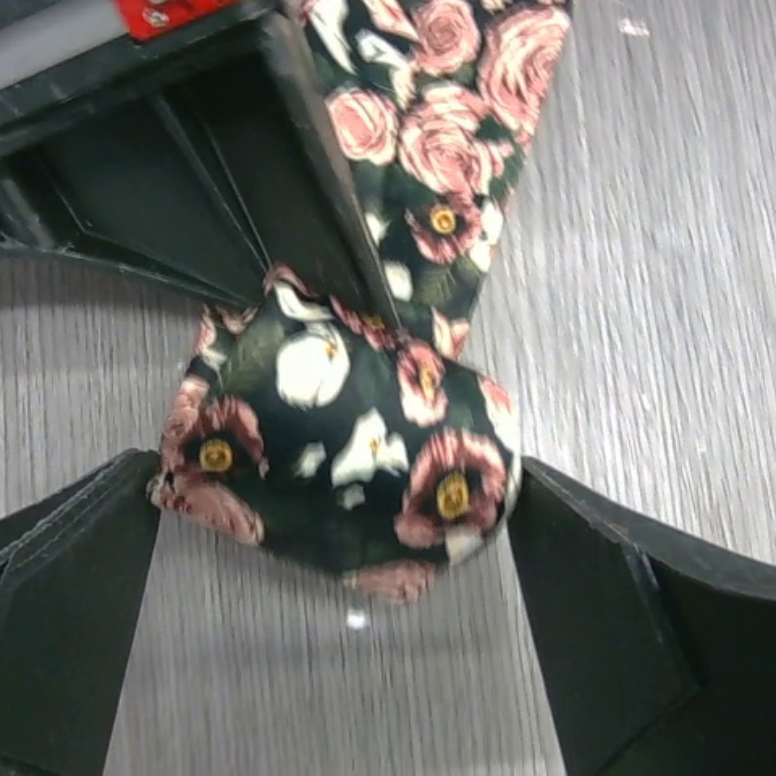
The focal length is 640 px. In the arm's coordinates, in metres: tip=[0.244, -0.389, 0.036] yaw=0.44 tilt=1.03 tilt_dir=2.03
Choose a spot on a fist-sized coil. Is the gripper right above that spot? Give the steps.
Fist-sized coil: pixel (338, 461)
Going straight down, the gripper lands at: (333, 469)
Gap right in the picture ≈ 0.003 m
Gap up in the picture ≈ 0.001 m
Picture right, in the arm's axes = (cos(yaw), sin(yaw)) = (cos(0.44), sin(0.44)) = (0.905, 0.426)
Picture up, in the arm's axes = (-sin(yaw), cos(yaw)) = (-0.426, 0.905)
Move = gap right × picture right + gap up × picture up = 0.003 × (0.905, 0.426) + 0.001 × (-0.426, 0.905) = (0.002, 0.002) m
New position = tip + move = (0.244, -0.389) + (0.002, 0.002) = (0.246, -0.387) m
Distance to move = √(0.002² + 0.002²) = 0.003 m
Lined up (within 0.02 m)? 0.003 < 0.02, so yes
